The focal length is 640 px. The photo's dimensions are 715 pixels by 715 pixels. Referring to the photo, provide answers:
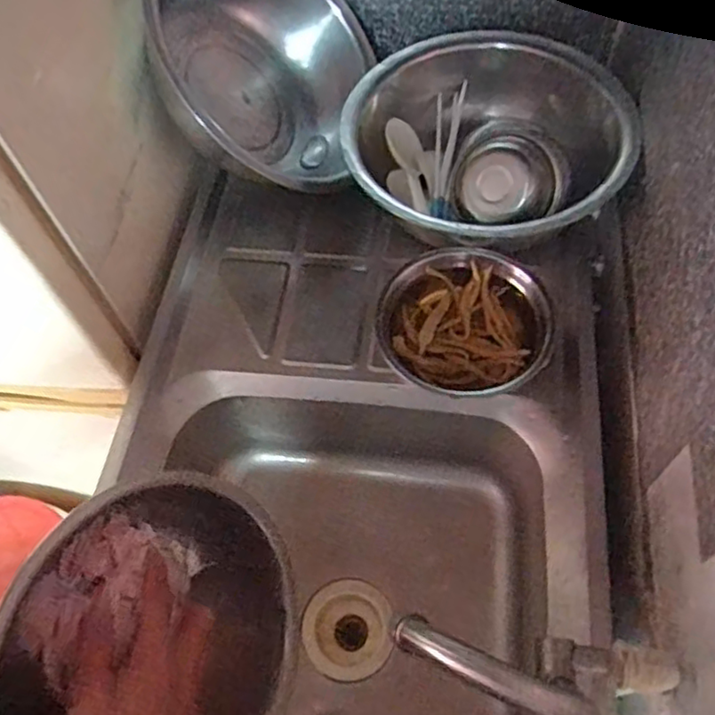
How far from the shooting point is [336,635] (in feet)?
2.517

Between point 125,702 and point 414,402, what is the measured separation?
1.306ft

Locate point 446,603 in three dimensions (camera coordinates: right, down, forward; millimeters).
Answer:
(109, 300, 777)

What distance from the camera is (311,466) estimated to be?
82.1 cm

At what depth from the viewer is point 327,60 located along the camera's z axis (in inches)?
33.64

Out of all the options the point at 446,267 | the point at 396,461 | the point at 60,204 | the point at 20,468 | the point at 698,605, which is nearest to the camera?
the point at 698,605

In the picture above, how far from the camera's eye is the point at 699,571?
46.0cm

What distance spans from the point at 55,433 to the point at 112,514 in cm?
81.3

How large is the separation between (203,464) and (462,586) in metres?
0.352

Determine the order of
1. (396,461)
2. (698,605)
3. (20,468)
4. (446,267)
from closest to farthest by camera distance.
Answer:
(698,605), (446,267), (396,461), (20,468)

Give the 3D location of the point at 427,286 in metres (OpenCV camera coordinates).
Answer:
(0.080, -0.081, 0.729)

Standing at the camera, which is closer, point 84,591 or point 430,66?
point 84,591

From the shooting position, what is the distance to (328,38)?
84.0cm

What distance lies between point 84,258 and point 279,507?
38.1 cm

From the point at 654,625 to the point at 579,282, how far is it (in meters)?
0.376

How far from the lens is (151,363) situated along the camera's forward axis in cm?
72.9

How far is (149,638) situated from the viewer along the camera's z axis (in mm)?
458

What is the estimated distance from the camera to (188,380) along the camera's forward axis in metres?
0.723

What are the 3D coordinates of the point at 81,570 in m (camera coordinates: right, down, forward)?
(-0.204, 0.157, 0.470)

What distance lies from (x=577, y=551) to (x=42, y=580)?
1.498ft

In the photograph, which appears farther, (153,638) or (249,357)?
(249,357)

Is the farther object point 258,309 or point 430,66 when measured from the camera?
point 430,66

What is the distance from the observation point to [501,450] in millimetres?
762
